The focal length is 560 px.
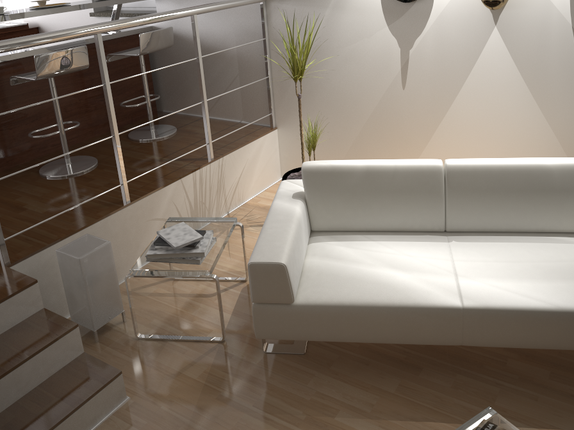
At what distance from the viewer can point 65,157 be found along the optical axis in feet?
12.9

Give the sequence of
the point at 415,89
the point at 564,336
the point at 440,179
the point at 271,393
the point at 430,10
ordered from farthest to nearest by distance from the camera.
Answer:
the point at 415,89, the point at 430,10, the point at 440,179, the point at 271,393, the point at 564,336

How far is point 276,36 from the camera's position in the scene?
410 cm

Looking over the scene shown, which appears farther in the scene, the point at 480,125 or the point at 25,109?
the point at 25,109

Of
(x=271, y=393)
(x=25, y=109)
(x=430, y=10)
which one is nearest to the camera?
(x=271, y=393)

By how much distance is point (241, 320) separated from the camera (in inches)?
119

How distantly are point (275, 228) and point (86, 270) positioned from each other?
0.95 metres

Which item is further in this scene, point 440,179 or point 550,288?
point 440,179

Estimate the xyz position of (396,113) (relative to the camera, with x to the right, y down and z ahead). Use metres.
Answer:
(0.76, -0.70, 3.82)

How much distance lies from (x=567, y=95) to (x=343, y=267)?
173 cm

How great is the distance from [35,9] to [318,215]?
2518 millimetres

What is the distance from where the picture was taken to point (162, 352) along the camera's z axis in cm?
286

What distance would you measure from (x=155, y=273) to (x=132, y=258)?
770 millimetres

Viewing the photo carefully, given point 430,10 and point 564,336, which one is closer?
point 564,336

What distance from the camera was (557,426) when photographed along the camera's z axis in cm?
229

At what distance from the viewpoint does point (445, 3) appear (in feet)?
10.9

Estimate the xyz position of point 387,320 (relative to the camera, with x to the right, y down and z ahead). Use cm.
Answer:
(42, 43, 243)

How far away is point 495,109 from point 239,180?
187 cm

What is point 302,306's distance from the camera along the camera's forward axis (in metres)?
2.48

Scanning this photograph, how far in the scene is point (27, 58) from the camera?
3931 mm

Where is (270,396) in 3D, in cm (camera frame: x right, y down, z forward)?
(-7, 77, 255)

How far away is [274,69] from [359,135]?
846mm

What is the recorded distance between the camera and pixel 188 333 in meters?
2.98
